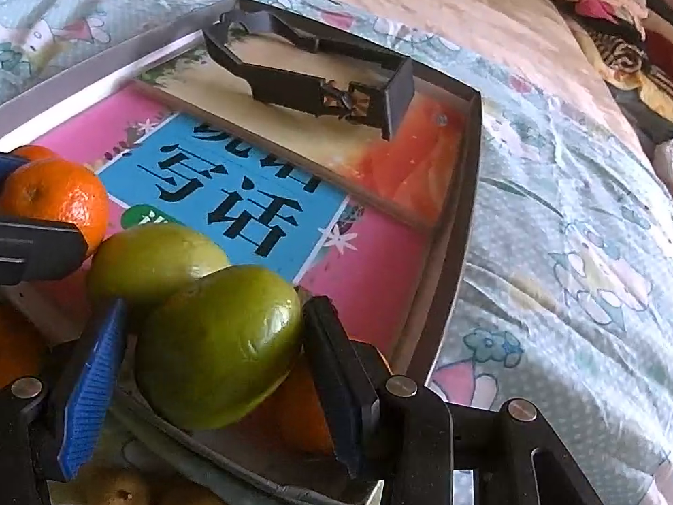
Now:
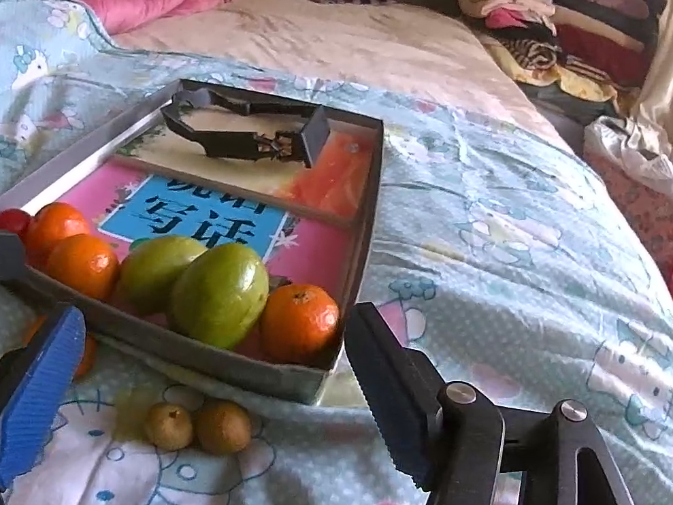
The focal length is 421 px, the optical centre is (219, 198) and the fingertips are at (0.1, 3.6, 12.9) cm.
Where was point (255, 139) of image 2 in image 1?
[321, 87]
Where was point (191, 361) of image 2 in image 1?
[166, 432]
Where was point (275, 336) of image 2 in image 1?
[296, 427]
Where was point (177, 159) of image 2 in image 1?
[214, 98]
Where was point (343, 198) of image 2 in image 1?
[424, 189]
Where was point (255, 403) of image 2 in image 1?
[245, 504]
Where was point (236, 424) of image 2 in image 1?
out of view
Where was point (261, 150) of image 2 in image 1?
[327, 103]
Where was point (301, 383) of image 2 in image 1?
out of view
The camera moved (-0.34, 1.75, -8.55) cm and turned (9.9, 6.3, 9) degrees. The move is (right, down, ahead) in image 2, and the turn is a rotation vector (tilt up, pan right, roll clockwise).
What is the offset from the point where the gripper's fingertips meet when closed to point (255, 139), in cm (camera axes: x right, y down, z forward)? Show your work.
In image 1: (321, 87)
Lens distortion: too large to triangulate
Depth by eye ≈ 32.2 cm
Right of the camera = (x − centre x) × depth ÷ focal length = (255 − 219) × 32.2 ÷ 421 = 2.8 cm
Down from the camera = (y − centre y) × depth ÷ focal length = (139 − 198) × 32.2 ÷ 421 = -4.5 cm
Offset = (right, down, depth) − fingertips = (2.8, -4.5, 32.2) − (0.1, 3.6, 12.9) = (2.7, -8.1, 19.3) cm
Between the fingers? no
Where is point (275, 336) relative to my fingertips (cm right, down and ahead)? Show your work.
In image 1: (296, 427)
Lens distortion: significant, but it mostly cancels in the depth
Without the rotation = (296, 427) rotated by (-9.9, -6.3, -9) degrees = (299, 512)
Parallax in y = 512 − 336 = 176 px
Pixels from centre = 512 − 198 = 314 px
Depth = (focal length × move down − pixels from centre × move ahead) ÷ parallax = (421 × 1.75 − 314 × (-8.55)) ÷ 176 = (736.75 − (-2684.7)) ÷ 176 = 3421.45 ÷ 176 = 19.4 cm
Right of the camera ≈ 2.7 cm
Down from the camera ≈ 6.7 cm
Offset = (right, down, depth) − fingertips = (2.7, 6.7, 19.4) − (0.1, 3.6, 12.9) = (2.6, 3.1, 6.5) cm
Between the fingers? no
